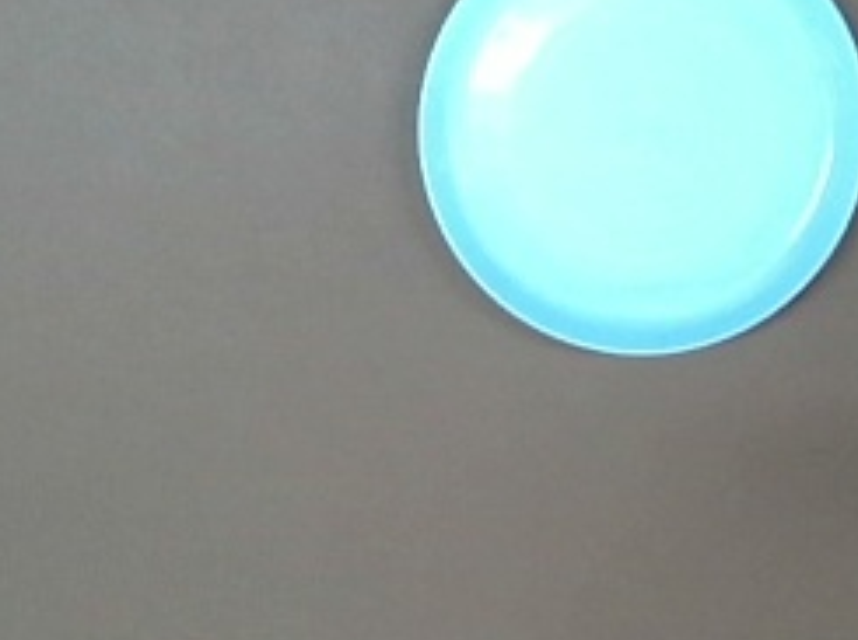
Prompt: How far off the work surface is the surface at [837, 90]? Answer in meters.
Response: 0.015

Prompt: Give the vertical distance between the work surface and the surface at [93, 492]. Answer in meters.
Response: 0.000

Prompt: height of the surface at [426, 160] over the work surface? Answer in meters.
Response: 0.018

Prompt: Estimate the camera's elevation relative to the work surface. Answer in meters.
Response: 0.582

